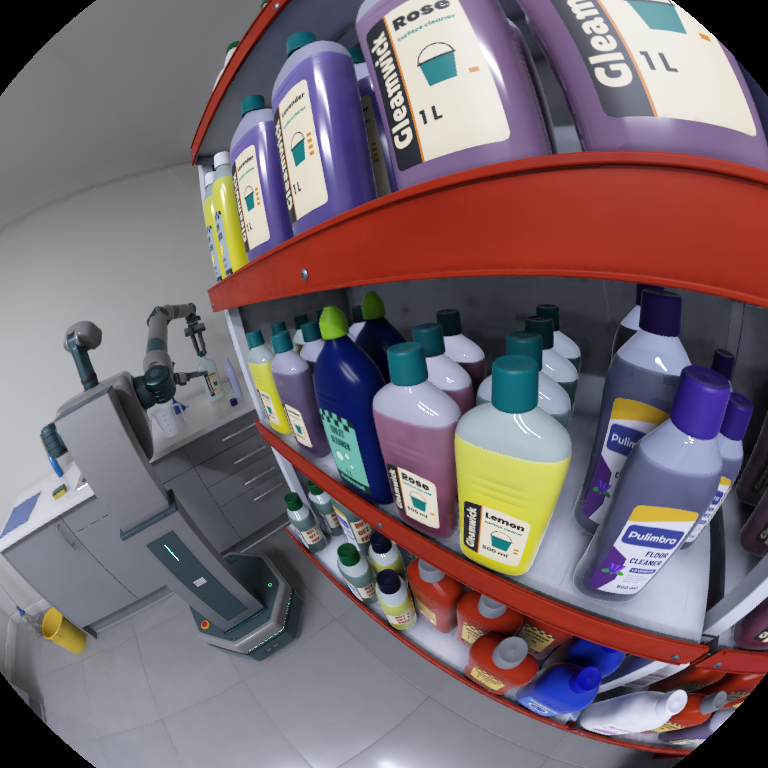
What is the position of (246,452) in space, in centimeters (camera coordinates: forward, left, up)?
(140.9, 74.0, -36.9)

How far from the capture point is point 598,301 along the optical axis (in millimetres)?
375

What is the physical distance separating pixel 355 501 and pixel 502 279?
0.462 metres

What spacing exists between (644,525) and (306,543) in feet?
2.435

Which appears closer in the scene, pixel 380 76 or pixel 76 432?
pixel 380 76

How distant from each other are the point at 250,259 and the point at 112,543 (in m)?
1.661

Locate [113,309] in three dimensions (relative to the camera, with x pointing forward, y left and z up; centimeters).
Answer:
(115.6, 162.5, 44.7)

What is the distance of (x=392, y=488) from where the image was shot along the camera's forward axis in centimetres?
32.3

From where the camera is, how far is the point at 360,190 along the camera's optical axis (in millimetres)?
201

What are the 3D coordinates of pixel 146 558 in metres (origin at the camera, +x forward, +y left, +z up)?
(0.581, 0.760, -0.558)

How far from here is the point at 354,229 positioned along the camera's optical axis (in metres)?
0.172

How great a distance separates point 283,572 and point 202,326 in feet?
4.815

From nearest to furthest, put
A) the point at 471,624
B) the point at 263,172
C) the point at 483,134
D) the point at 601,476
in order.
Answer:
1. the point at 483,134
2. the point at 601,476
3. the point at 263,172
4. the point at 471,624

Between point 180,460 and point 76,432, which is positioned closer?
point 76,432

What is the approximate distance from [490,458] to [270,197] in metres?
0.359

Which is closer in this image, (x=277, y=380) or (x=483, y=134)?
(x=483, y=134)

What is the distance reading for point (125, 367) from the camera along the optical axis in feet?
4.189

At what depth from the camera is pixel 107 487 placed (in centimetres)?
51.4

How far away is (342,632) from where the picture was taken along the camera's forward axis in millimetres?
1006

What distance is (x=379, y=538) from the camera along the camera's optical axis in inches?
19.87

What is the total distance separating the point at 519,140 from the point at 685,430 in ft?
0.614

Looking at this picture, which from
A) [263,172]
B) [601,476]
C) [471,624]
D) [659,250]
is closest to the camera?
[659,250]

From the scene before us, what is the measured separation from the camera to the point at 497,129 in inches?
3.96
